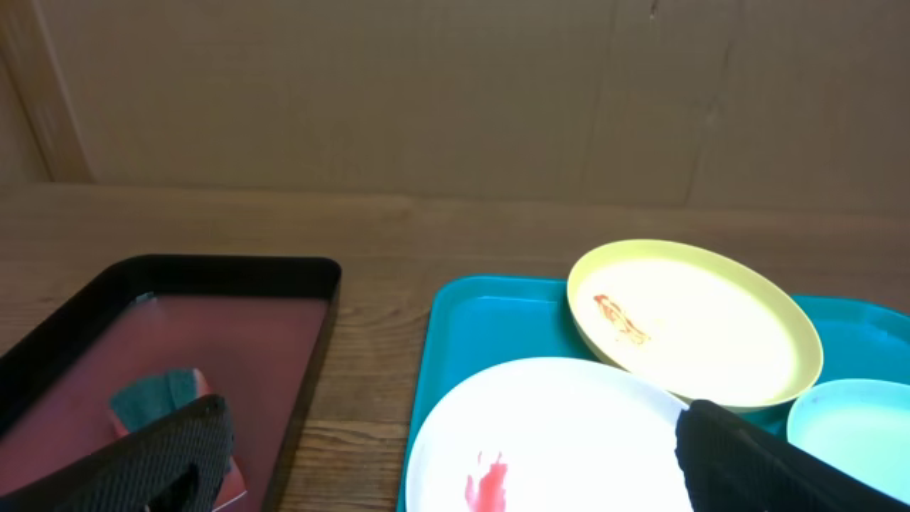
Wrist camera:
Input: distance left right from fingers to the tray at (x=501, y=317) in cm?
Output: Maybe 3.8 cm right.
Input: Distance from the jaw tips to the yellow-green plate at (x=684, y=319) along the approach axis in cm?
Output: 25.5 cm along the approach axis.
Input: From the wrist cam's point of view, where is the white plate at (x=548, y=434) relative to the gripper's aim, horizontally and vertically in cm?
Output: Needs 5.7 cm right and 15.1 cm down to point at the white plate at (x=548, y=434).
